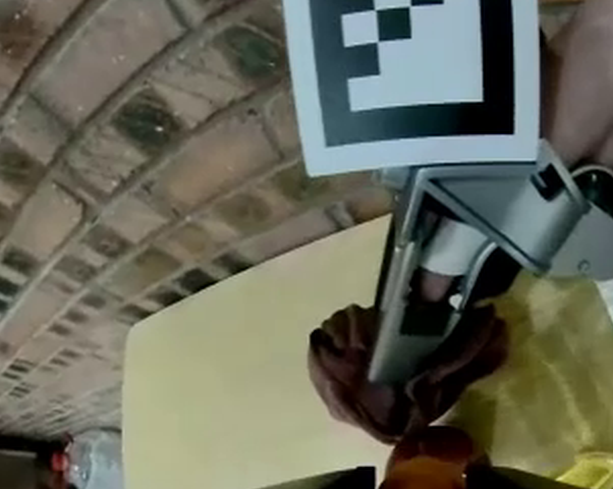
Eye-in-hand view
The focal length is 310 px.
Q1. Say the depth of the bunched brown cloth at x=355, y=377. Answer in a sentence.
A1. By my estimate, the bunched brown cloth at x=355, y=377 is 15.5 centimetres from the camera.

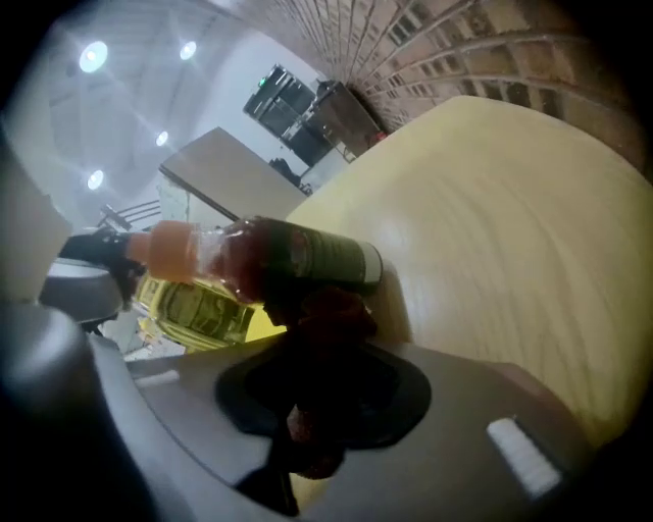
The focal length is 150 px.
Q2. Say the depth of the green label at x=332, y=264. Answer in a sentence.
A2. By my estimate, the green label at x=332, y=264 is 11.0 centimetres from the camera.

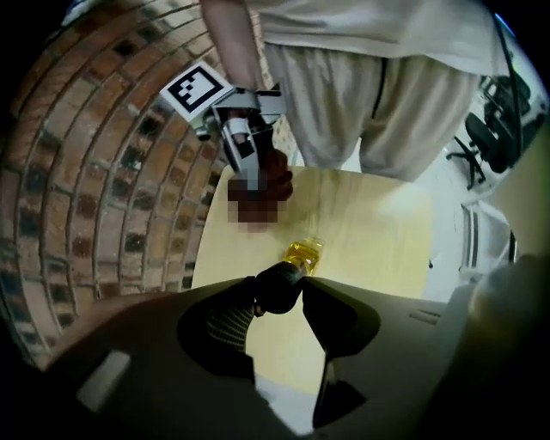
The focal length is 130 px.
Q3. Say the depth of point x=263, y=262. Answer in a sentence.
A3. By my estimate, point x=263, y=262 is 30.0 centimetres from the camera.

